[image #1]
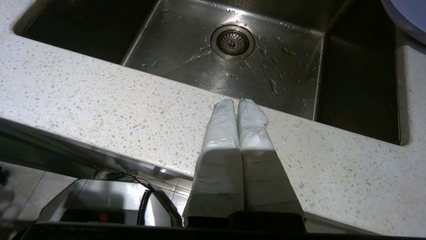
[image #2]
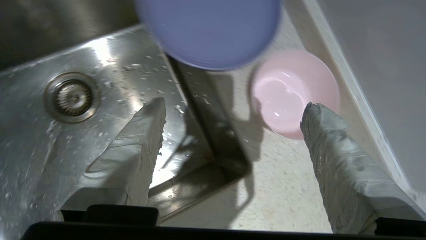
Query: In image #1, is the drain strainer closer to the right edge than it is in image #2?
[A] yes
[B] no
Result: A
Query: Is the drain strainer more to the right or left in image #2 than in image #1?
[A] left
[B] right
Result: A
